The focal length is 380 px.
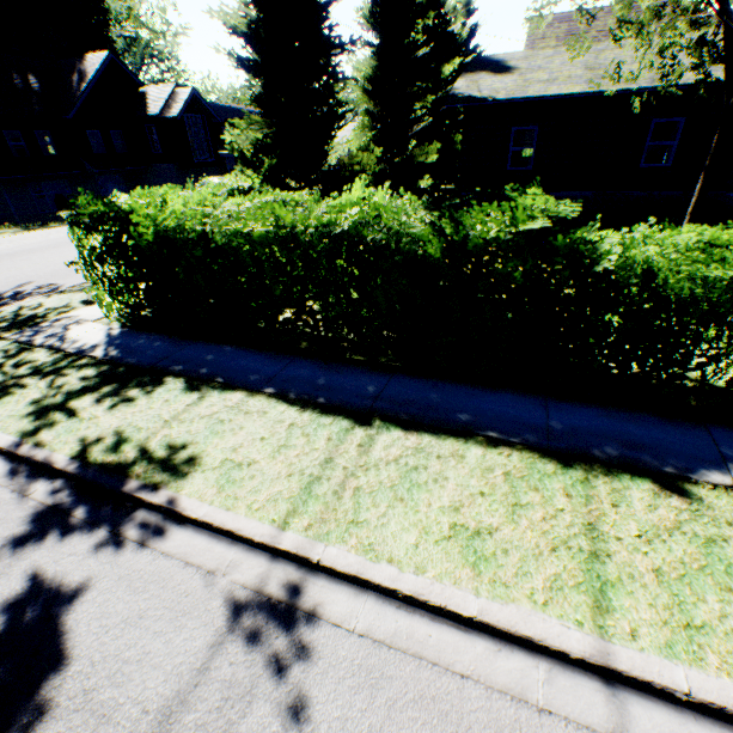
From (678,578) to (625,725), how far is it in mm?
1224

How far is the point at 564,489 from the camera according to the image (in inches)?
151

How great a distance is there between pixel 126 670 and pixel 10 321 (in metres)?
9.32

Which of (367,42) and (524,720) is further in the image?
(367,42)

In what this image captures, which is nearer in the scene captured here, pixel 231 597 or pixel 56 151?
pixel 231 597

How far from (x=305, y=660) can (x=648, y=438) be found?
170 inches

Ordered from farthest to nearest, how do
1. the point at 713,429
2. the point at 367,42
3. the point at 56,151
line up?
1. the point at 56,151
2. the point at 367,42
3. the point at 713,429

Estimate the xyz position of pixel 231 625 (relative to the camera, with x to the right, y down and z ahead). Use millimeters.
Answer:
(-1064, 2052, 3016)

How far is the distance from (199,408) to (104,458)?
1.23 m

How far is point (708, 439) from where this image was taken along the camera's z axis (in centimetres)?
437

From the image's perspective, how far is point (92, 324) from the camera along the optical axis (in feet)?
27.5

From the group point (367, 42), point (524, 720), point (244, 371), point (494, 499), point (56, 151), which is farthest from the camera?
point (56, 151)

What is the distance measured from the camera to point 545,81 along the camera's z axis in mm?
15089

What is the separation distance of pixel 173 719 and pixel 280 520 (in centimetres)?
151

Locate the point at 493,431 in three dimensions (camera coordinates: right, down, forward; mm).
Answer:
(1568, 804, 4693)

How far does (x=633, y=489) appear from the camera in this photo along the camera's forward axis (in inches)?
150

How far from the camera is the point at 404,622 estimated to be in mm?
2967

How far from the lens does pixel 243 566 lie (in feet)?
11.3

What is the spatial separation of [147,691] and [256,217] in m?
5.72

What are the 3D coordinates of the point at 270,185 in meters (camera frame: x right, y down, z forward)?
(-2.63, -4.97, 10.66)

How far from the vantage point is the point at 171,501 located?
399 cm

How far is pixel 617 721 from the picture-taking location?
94.0 inches

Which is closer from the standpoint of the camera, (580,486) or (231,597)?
(231,597)
